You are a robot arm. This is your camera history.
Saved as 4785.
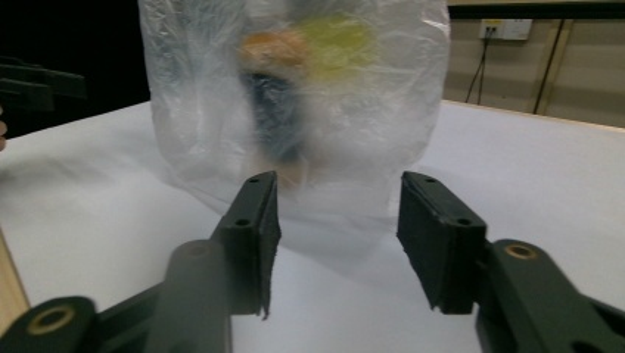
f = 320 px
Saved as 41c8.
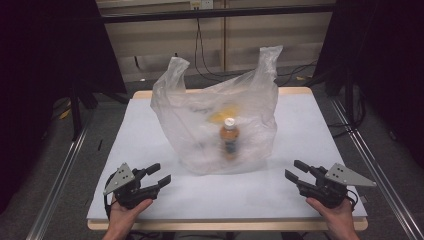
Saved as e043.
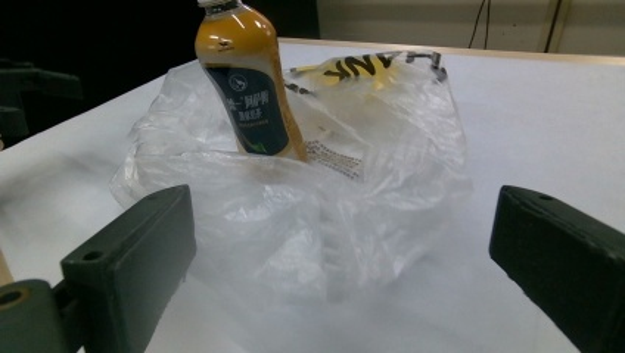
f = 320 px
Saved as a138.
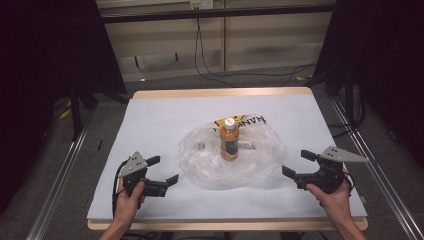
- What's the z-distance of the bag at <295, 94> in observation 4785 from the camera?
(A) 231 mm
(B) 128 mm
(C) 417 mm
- A
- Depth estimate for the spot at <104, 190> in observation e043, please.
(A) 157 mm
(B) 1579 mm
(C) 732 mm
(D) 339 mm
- D
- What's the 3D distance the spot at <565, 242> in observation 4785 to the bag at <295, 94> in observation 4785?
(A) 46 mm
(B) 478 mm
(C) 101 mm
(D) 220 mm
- D
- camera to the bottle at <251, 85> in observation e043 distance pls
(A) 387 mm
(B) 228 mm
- B
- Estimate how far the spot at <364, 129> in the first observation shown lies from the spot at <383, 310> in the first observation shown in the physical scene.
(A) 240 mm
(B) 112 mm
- B
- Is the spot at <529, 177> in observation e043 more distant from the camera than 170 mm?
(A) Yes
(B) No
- A
